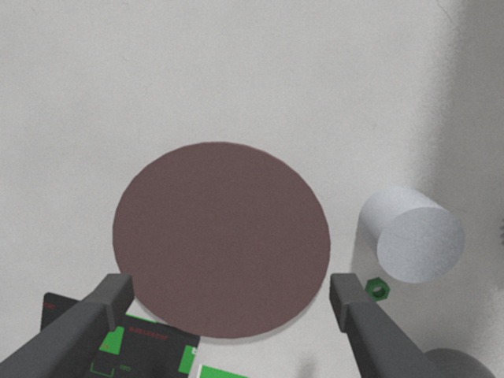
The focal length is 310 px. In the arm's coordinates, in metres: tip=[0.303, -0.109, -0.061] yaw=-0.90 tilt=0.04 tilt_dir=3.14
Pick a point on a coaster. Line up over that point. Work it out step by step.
Coaster: at (221, 239)
Where the gripper would land: (238, 243)
Gap right in the image: about -0.007 m
Gap up in the image: about 0.002 m
Image right, in the arm's axes = (cos(yaw), sin(yaw)) = (cos(-0.90), sin(-0.90)) = (0.622, -0.783)
Image up, in the arm's axes = (-sin(yaw), cos(yaw)) = (0.783, 0.622)
Move = gap right * image right + gap up * image up = -0.007 * (0.622, -0.783) + 0.002 * (0.783, 0.622) = (-0.003, 0.007) m
New position = tip + move = (0.303, -0.109) + (-0.003, 0.007) = (0.300, -0.102) m
Distance to move = sqrt((-0.003)^2 + 0.007^2) = 0.008 m
Already lined up (within 0.02 m)? 0.008 < 0.02, so yes
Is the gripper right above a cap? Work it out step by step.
Cap: at (411, 234)
Where the gripper would land: (238, 243)
Gap right in the image: about 0.067 m
Gap up in the image: about 0.016 m
Image right, in the arm's axes = (cos(yaw), sin(yaw)) = (cos(-0.90), sin(-0.90)) = (0.622, -0.783)
Image up, in the arm's axes = (-sin(yaw), cos(yaw)) = (0.783, 0.622)
Move = gap right * image right + gap up * image up = 0.067 * (0.622, -0.783) + 0.016 * (0.783, 0.622) = (0.054, -0.043) m
New position = tip + move = (0.303, -0.109) + (0.054, -0.043) = (0.357, -0.152) m
Distance to move = sqrt(0.054^2 + (-0.043)^2) = 0.069 m
Lined up (within 0.02 m)? 0.069 >= 0.02, so no
